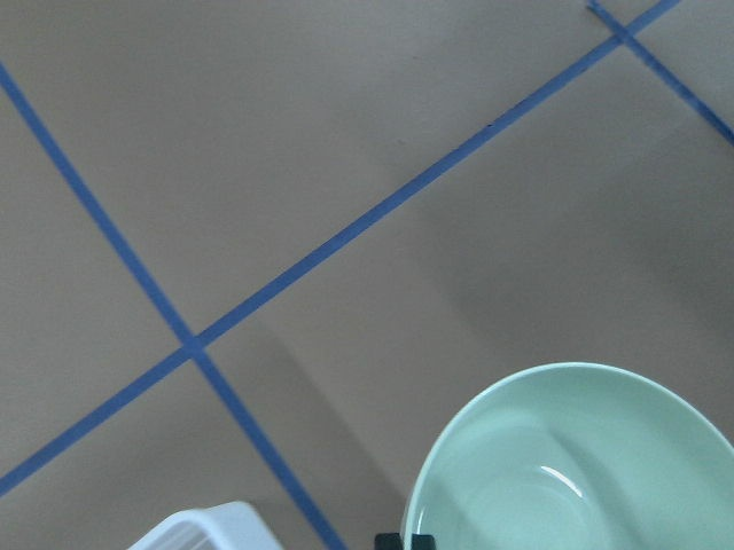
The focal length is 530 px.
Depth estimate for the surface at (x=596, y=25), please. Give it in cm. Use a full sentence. The range from the camera to the surface at (x=596, y=25) is 41.9 cm.
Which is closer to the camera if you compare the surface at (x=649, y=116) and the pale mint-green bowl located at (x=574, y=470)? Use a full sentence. From the camera's viewpoint, the closer of the surface at (x=649, y=116) and the pale mint-green bowl located at (x=574, y=470) is the pale mint-green bowl located at (x=574, y=470).
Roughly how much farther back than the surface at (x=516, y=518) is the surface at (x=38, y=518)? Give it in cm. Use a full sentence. In this image, the surface at (x=38, y=518) is behind the surface at (x=516, y=518) by roughly 12.3 cm.
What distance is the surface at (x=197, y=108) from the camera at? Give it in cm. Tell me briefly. The scene depth at the surface at (x=197, y=108) is 41.5 cm.
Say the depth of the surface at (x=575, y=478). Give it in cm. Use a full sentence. The surface at (x=575, y=478) has a depth from the camera of 22.7 cm.
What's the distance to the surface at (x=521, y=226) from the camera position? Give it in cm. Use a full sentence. The surface at (x=521, y=226) lies at roughly 38.3 cm from the camera.
